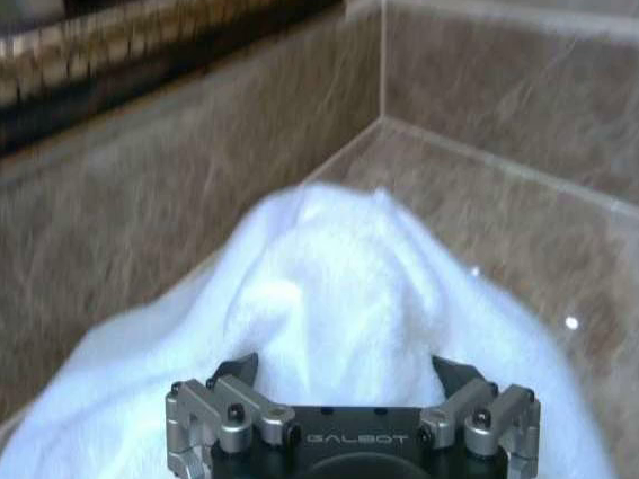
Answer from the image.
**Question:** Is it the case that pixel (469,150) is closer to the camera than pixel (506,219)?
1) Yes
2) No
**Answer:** 2

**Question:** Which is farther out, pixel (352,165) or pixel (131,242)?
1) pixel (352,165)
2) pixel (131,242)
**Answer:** 1

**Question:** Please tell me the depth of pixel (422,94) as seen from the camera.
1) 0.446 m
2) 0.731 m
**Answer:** 1

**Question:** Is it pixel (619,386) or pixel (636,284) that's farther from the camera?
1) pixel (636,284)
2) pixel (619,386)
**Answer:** 1

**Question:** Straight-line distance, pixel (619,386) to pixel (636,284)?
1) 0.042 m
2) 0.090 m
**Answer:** 2

